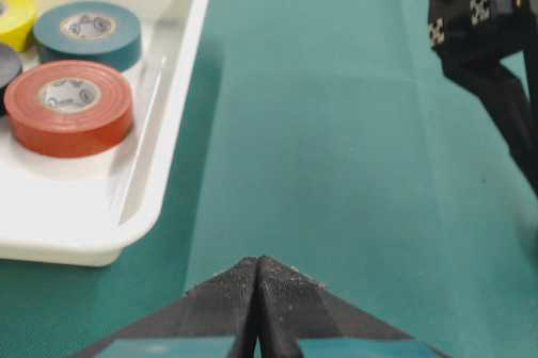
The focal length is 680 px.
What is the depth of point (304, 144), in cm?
36.9
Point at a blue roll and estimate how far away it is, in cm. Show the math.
Location: (82, 31)
Endpoints: (34, 28), (139, 39)
Size in pixels = √((139 − 34)² + (39 − 28)²) = 106 px
Actual size ≈ 6.2 cm
Distance = focal length × actual size / size in pixels = 680 × 6.2 / 106 = 39.8 cm
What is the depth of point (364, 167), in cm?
35.9
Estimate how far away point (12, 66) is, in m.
0.37
